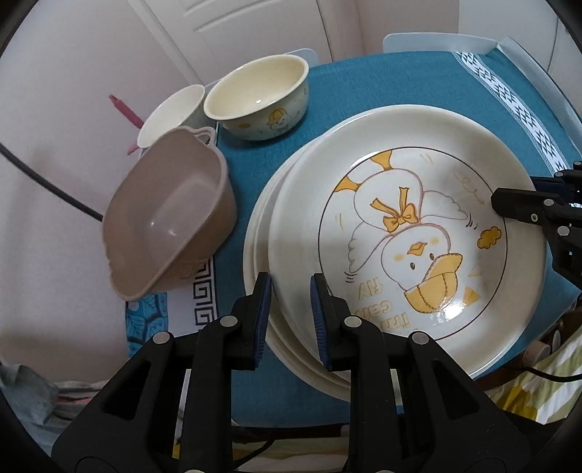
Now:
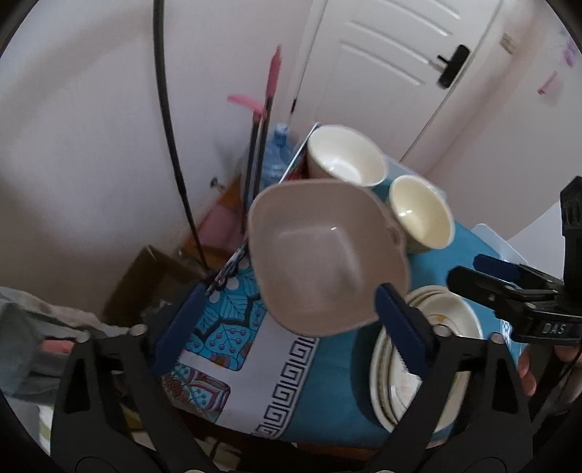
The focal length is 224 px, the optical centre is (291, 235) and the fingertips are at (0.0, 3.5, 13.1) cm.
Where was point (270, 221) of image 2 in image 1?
[136, 222]
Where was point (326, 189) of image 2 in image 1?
[145, 161]
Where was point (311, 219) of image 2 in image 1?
[165, 192]
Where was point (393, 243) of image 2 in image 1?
[206, 144]
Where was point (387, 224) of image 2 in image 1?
[195, 135]
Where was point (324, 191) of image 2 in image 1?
[146, 164]
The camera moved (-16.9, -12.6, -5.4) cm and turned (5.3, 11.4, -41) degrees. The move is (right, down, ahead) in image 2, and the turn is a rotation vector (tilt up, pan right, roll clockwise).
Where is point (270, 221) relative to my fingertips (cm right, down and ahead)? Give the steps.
In image 1: (136, 222)
Lens distortion: too large to triangulate
Depth: about 25.6 cm
Right of the camera = (x - centre x) * depth / focal length = (270 - 291) * 25.6 / 224 = -2.4 cm
Down from the camera = (y - centre y) * depth / focal length = (221 - 235) * 25.6 / 224 = -1.6 cm
From the fingertips = (right, down, depth) - fingertips = (-2.4, -1.6, 25.6) - (0.0, 3.5, 13.1) = (-2.4, -5.1, 12.5) cm
Between the fingers? no
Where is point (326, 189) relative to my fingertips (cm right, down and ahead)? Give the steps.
In image 1: (145, 161)
Lens distortion: too large to triangulate
Depth: about 26.1 cm
Right of the camera: about 4.1 cm
Down from the camera: about -5.6 cm
From the fingertips = (right, down, depth) - fingertips = (4.1, -5.6, 26.1) - (0.0, 3.5, 13.1) = (4.1, -9.1, 13.0) cm
Between the fingers? no
